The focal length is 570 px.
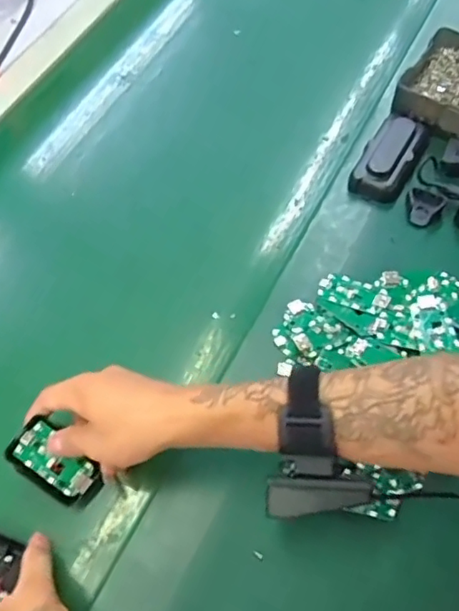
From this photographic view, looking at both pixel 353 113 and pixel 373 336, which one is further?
pixel 353 113

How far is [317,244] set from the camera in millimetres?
568

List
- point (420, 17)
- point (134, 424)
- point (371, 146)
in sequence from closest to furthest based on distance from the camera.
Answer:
point (134, 424), point (371, 146), point (420, 17)

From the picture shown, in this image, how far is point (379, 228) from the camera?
0.559 m

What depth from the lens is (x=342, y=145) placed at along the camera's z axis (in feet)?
2.067

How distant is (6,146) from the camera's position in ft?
2.645

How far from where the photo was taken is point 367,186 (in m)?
0.566

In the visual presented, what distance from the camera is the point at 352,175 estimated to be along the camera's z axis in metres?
0.568

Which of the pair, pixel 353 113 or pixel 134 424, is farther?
pixel 353 113

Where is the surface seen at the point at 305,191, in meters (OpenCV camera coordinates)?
(0.081, -0.120, 0.593)

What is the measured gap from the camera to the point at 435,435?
34.2 cm

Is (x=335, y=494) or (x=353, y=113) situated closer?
(x=335, y=494)

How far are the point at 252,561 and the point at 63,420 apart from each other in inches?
7.10

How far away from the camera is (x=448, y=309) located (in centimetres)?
49.3

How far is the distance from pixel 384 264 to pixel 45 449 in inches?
13.82

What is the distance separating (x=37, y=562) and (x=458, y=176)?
51.8 centimetres

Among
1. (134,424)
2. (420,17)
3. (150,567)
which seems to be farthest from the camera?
(420,17)

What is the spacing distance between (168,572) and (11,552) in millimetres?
122

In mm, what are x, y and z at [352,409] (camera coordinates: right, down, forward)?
(77, 65, 358)

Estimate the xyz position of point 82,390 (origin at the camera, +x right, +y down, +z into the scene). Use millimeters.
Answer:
(-109, 63, 426)

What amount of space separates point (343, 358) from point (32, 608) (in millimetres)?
290

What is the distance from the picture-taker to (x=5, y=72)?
71.3cm

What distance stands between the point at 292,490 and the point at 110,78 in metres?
0.559
